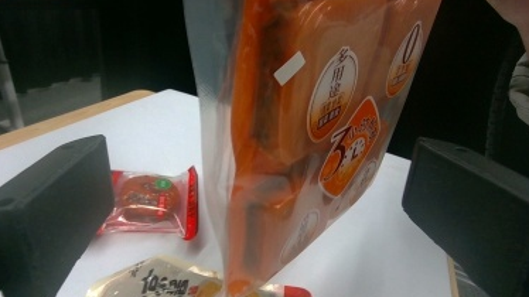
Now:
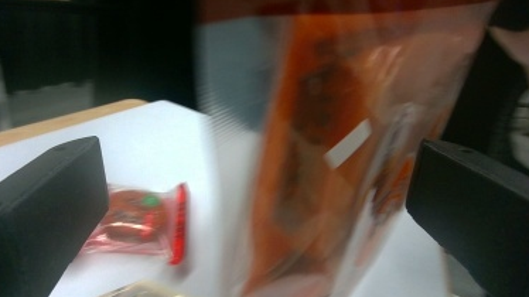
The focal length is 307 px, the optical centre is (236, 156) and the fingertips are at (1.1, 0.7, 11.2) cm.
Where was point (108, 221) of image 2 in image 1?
[124, 204]
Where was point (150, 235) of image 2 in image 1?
[164, 215]
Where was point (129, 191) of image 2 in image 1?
[142, 176]
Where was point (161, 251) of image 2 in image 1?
[176, 228]
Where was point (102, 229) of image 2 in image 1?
[119, 212]
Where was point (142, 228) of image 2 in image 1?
[156, 209]
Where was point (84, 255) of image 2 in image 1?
[105, 235]
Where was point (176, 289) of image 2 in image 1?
[191, 261]
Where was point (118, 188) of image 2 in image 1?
[132, 174]
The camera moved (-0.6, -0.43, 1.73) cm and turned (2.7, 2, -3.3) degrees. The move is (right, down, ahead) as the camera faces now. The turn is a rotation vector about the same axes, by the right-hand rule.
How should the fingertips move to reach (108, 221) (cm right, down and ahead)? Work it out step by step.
In image 1: (124, 204)
Lens distortion: small
With the camera's turn undone = (124, 204) rotated by (-2.7, -2, 3.3) degrees = (108, 213)
Shift in y = 213 - 221 = -8 px, too small to triangulate
Depth by eye ≈ 26.5 cm
Right of the camera = (x - centre x) × depth / focal length = (108 - 236) × 26.5 / 307 = -11.0 cm
Down from the camera = (y - centre y) × depth / focal length = (221 - 156) × 26.5 / 307 = 5.6 cm
From the fingertips = (right, down, depth) - fingertips = (-11.0, 5.6, 26.5) - (1.1, 0.7, 11.2) = (-12.1, 4.9, 15.3) cm
Between the fingers? no
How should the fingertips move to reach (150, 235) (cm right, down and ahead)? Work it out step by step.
In image 1: (164, 215)
Lens distortion: small
With the camera's turn undone = (164, 215) rotated by (-2.7, -2, 3.3) degrees = (148, 226)
Shift in y = 226 - 235 = -9 px, too small to triangulate
Depth by eye ≈ 26.6 cm
Right of the camera = (x - centre x) × depth / focal length = (150 - 236) × 26.6 / 307 = -7.5 cm
Down from the camera = (y - centre y) × depth / focal length = (235 - 156) × 26.6 / 307 = 6.8 cm
From the fingertips = (right, down, depth) - fingertips = (-7.5, 6.8, 26.6) - (1.1, 0.7, 11.2) = (-8.6, 6.1, 15.4) cm
Between the fingers? no
